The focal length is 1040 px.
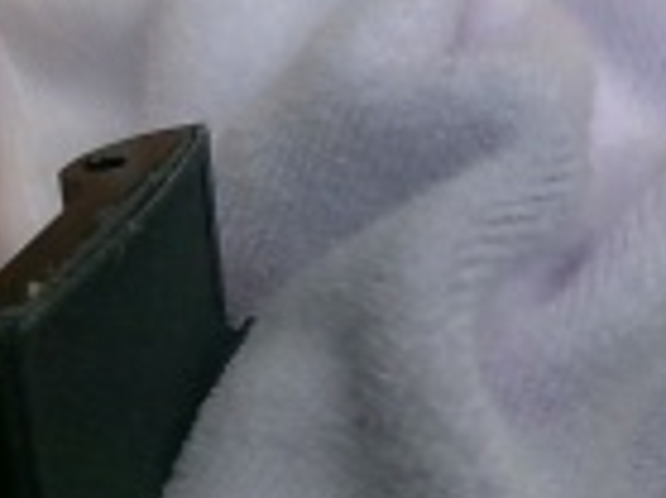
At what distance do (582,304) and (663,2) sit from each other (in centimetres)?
8.7

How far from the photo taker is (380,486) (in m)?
0.094

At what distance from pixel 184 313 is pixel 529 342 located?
0.032 meters

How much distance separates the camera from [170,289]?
0.091m

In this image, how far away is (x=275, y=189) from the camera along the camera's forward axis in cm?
11.5

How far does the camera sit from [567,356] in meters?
0.099

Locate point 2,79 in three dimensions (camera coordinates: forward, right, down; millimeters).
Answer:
(192, -57, -31)

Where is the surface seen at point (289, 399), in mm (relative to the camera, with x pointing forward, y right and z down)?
(99, -3, 13)

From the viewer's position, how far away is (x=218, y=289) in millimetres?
103

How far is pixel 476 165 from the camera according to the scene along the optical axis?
0.103 metres

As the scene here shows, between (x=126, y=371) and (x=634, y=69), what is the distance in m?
0.110

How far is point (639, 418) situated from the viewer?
0.100m

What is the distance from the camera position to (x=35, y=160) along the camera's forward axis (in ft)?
0.600

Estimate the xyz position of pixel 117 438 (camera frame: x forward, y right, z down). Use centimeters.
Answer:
(8.3, -1.5, 1.4)

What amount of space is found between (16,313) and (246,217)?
0.159 feet

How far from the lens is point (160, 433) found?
91 millimetres
